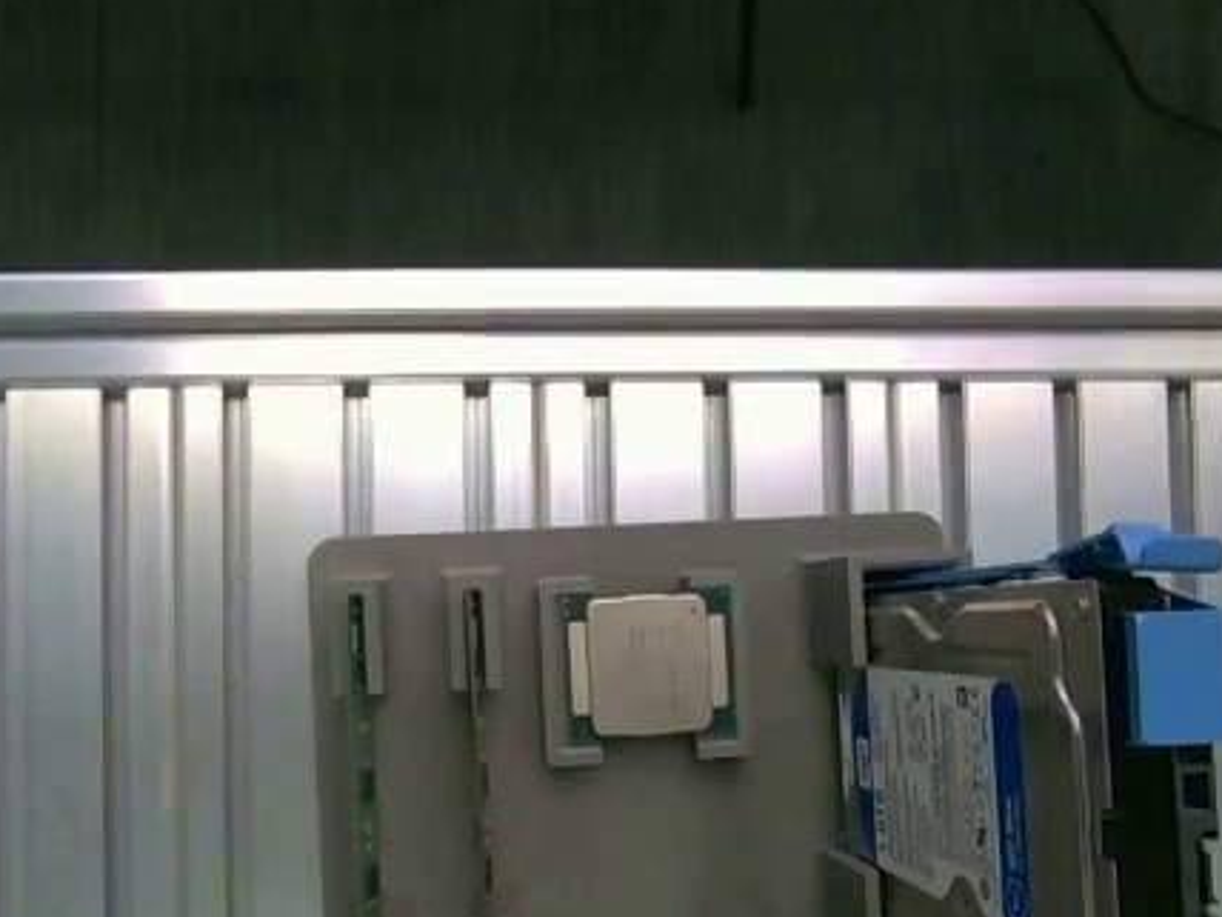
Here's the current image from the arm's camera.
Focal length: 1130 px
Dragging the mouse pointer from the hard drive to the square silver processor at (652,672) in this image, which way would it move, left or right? left
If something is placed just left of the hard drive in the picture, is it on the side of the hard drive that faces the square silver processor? yes
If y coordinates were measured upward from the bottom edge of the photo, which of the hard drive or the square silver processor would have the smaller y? the hard drive
